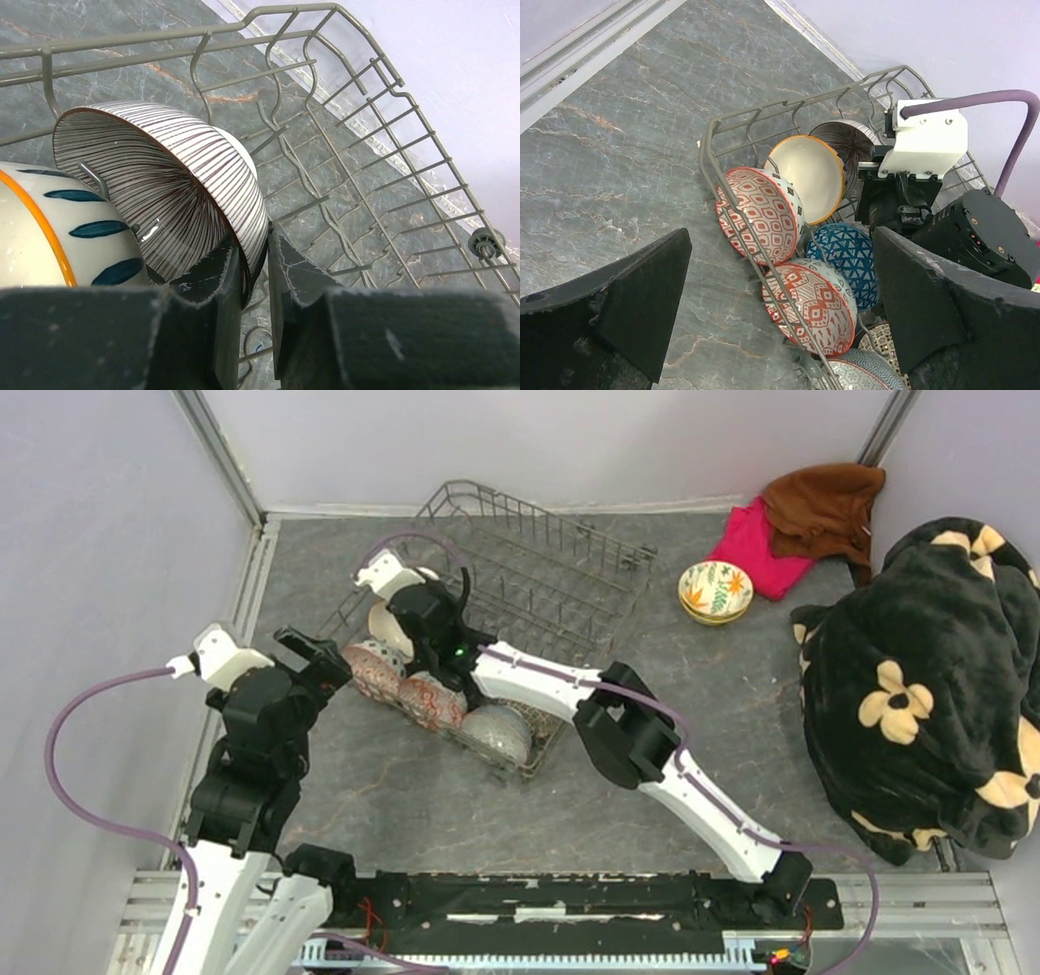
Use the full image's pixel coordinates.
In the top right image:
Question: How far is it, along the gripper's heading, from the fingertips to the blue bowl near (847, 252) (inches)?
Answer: The gripper's remaining advance to be level with the blue bowl near (847, 252) is 4.2in.

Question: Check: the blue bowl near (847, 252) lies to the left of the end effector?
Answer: No

